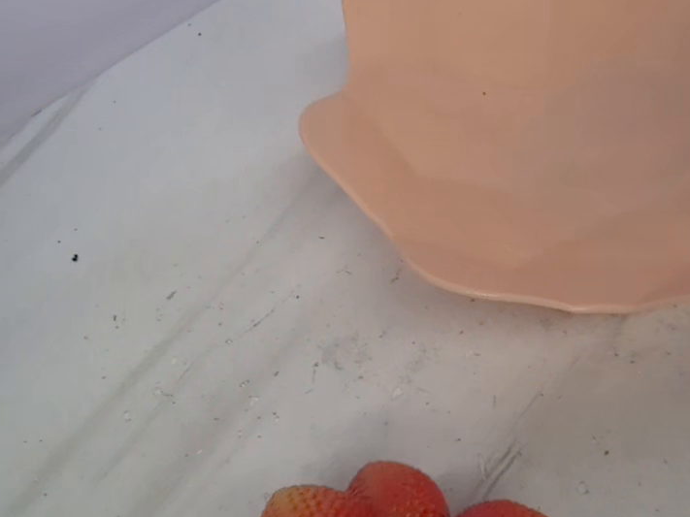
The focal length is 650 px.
The bowl near (667, 108) is how far from the camera?
=> 296 millimetres
Estimate the real-world distance between the surface at (587, 438) and the bowl near (667, 108).
=> 147 millimetres
Compute the depth of the surface at (280, 276) in camera coordinates.
=> 334 millimetres
the surface at (587, 438) or the surface at (236, 237) nearer to camera
=> the surface at (587, 438)
What's the camera depth reading for the surface at (288, 213)?
=> 358 millimetres
Determine whether the surface at (427, 120) is positioned farther from the camera than the surface at (688, 346).
=> yes
I'd like the distance from the camera to the surface at (23, 360).
=> 370 millimetres
